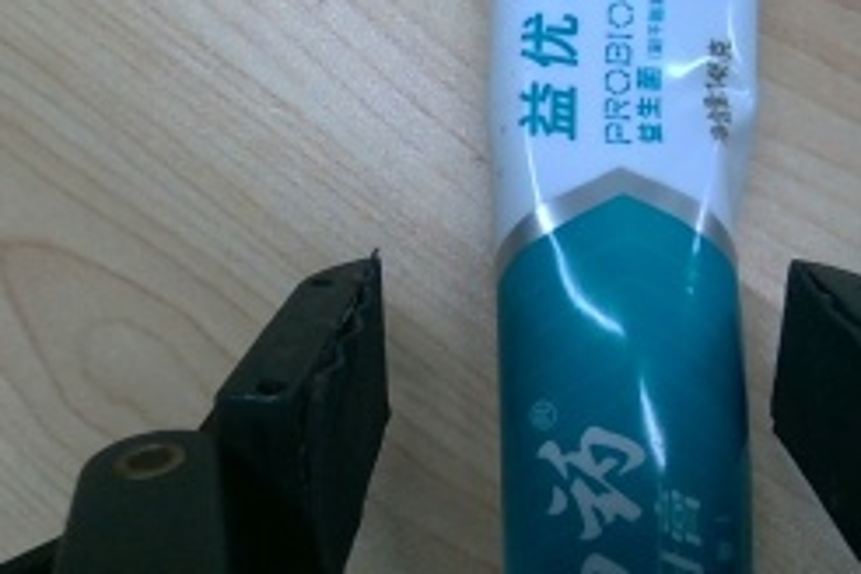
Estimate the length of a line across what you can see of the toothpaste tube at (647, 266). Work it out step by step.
Actual size: about 3.1 cm
Endpoints: (502, 266), (736, 266)
Size in pixels = 736 - 502 = 234 px
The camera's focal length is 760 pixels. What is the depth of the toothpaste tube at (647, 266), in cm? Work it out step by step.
Distance = focal length * actual size / size in pixels = 760 * 3.1 / 234 = 10.1 cm
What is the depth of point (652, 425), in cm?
9.2
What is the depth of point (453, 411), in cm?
11.5
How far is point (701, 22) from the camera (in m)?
0.11
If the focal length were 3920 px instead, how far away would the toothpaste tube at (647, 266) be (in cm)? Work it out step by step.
Distance = focal length * actual size / size in pixels = 3920 * 3.1 / 234 = 51.9 cm
